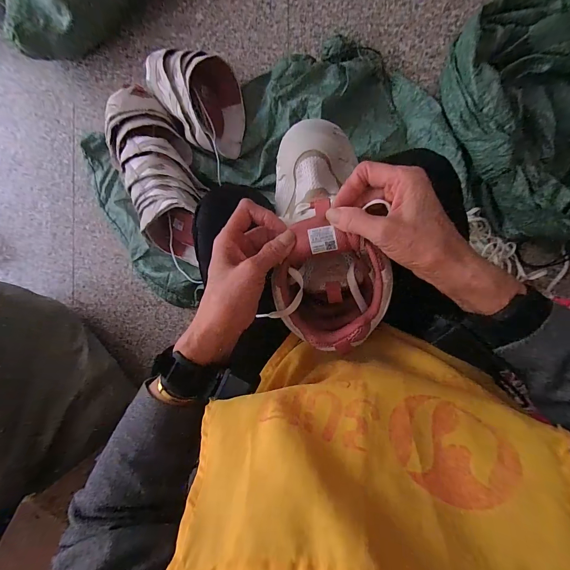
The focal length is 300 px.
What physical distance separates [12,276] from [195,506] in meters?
0.920

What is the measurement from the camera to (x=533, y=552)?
0.161 metres

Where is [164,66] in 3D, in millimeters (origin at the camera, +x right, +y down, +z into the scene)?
(-252, -457, 636)

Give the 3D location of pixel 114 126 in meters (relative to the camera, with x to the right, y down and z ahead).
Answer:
(-0.377, -0.350, 0.673)

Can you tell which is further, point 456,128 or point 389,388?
point 456,128

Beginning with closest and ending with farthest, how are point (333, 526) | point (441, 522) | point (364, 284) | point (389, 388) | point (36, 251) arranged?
point (333, 526) → point (441, 522) → point (389, 388) → point (364, 284) → point (36, 251)

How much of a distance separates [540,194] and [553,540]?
0.651 metres

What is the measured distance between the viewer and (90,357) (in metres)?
0.659

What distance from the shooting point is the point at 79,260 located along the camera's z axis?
2.613ft

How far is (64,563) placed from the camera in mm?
241

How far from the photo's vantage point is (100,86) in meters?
0.770

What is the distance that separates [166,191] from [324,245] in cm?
49.6

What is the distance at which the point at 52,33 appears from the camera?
0.666m

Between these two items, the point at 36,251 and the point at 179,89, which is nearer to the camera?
the point at 179,89

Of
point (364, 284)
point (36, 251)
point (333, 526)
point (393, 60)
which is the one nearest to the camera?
point (333, 526)

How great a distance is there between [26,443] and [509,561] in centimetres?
68.1

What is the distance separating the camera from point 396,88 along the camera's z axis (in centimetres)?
70.6

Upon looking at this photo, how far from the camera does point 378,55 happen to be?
0.699 meters

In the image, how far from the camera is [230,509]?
0.181 meters

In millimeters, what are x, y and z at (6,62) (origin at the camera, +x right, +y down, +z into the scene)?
(-707, -563, 770)

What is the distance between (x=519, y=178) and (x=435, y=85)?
0.297 metres

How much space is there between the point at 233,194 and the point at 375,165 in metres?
0.527

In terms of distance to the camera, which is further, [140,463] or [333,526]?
[140,463]
